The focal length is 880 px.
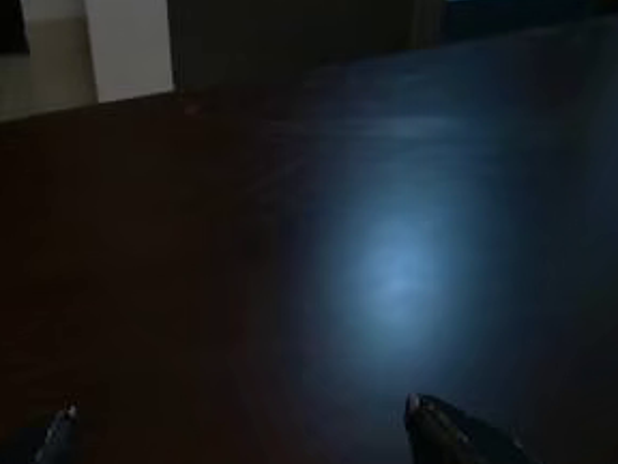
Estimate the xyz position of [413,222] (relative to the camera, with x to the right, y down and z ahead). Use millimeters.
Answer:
(46, -4, 416)

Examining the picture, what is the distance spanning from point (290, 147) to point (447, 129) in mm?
84

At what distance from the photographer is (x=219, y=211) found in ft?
1.382

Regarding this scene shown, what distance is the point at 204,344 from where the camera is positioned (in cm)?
33.6

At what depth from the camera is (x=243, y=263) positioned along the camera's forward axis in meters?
0.384

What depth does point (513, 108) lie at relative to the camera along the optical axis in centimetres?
50.8

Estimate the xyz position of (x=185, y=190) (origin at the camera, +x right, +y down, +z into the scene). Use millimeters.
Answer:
(-62, -21, 439)

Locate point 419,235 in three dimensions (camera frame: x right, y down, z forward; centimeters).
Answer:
(4.8, 0.2, 40.7)

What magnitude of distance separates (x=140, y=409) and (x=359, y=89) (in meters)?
0.286

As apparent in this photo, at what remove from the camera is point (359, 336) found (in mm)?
342

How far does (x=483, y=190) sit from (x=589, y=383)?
13.8 cm

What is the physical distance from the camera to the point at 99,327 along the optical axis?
13.52 inches

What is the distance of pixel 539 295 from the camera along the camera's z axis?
0.369 metres

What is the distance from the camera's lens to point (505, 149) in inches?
18.58

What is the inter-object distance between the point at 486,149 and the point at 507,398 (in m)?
0.187

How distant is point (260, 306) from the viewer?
357 mm
